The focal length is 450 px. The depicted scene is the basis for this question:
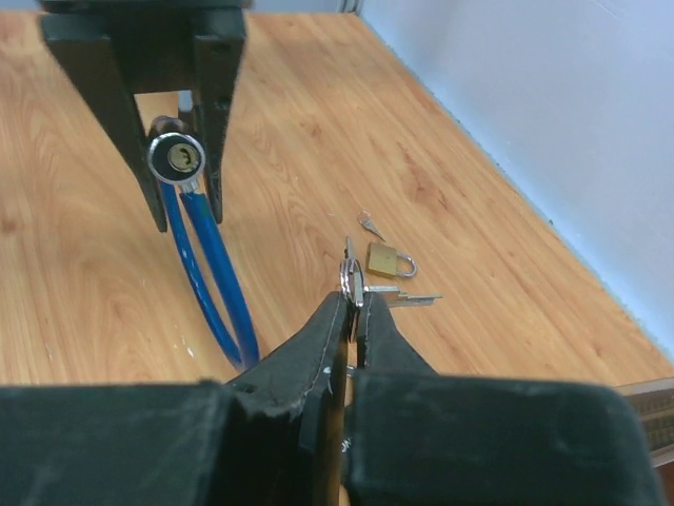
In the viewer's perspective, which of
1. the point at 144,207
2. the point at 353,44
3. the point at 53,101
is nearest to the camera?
the point at 144,207

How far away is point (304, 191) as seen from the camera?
1.753 feet

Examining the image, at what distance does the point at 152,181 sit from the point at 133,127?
0.106 ft

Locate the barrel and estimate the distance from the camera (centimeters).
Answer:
(177,161), 21.3 centimeters

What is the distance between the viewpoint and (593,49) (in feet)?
1.756

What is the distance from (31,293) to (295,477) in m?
0.405

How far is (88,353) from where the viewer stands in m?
0.368

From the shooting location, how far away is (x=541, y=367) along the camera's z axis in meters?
0.469

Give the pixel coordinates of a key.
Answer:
(404,300)

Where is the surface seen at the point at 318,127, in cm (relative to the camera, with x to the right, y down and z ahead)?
(-2.4, -17.0, 61.2)

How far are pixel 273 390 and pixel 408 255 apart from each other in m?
0.448

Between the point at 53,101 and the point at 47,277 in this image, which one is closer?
the point at 47,277

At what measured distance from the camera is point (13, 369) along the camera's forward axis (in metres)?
0.348

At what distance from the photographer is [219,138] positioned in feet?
0.767

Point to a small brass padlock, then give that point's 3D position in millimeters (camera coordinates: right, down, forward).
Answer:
[390, 259], at (59, 7, 492)

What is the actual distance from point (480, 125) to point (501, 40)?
127mm

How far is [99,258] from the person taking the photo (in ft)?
1.372

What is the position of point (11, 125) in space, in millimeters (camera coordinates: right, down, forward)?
(-333, -130, 482)

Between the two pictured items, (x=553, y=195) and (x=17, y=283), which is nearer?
(x=17, y=283)

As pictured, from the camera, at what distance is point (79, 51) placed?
0.173m
